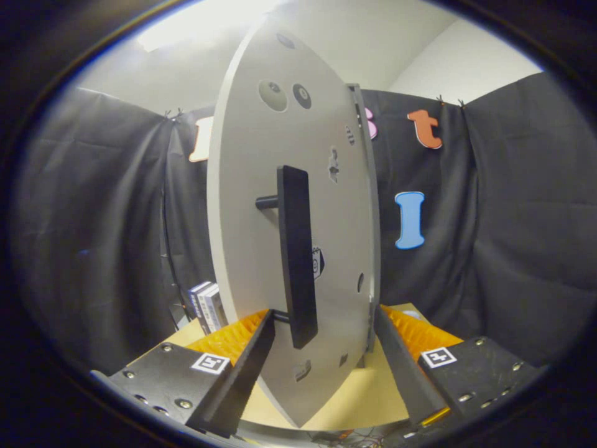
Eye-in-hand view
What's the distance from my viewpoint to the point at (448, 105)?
79.4 cm

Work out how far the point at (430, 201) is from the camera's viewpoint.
88.8 cm

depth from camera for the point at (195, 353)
7.1 cm

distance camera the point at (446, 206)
86.6 cm

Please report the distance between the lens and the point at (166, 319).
88.2 cm

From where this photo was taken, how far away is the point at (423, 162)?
86.7 cm

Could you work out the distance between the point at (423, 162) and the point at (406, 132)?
20.2 cm

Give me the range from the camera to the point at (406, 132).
86.1 cm

